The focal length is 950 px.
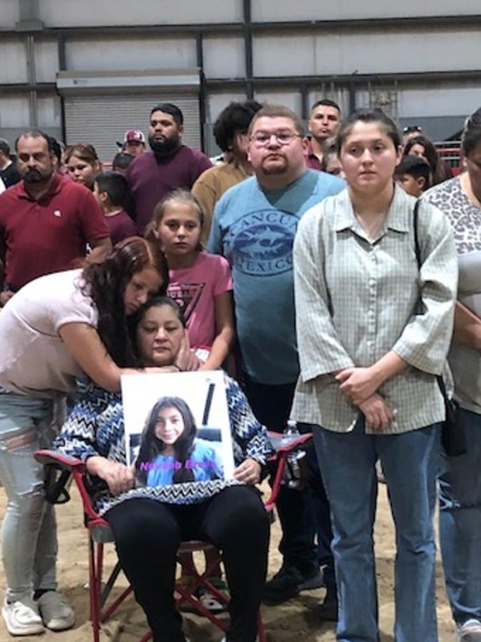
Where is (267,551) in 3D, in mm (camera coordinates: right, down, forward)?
(74, 626, 2572)

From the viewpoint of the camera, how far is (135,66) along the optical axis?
14554 millimetres

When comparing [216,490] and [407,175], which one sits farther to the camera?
[407,175]

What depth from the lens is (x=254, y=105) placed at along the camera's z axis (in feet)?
12.8

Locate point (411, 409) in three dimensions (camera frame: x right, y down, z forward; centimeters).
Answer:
(43, 22, 238)

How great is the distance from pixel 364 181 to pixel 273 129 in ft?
1.76

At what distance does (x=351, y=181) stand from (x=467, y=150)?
0.32 metres

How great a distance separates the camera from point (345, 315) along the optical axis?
2.41m

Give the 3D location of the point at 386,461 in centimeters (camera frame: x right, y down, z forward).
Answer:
(38, 37, 245)

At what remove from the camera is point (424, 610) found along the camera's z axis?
2.49 m

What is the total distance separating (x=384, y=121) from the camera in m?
2.41

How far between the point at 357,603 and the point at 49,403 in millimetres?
1155

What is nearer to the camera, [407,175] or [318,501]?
[318,501]

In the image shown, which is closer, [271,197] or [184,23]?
[271,197]

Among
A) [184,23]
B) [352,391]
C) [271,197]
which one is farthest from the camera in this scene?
[184,23]

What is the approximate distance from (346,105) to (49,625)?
12496 millimetres

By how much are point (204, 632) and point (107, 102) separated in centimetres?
1230

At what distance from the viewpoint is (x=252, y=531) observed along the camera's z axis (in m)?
2.51

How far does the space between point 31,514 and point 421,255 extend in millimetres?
1475

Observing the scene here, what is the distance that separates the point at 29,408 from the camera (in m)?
2.96

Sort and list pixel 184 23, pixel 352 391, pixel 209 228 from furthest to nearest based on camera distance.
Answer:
pixel 184 23 → pixel 209 228 → pixel 352 391

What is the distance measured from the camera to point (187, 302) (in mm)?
2994

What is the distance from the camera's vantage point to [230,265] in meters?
3.04
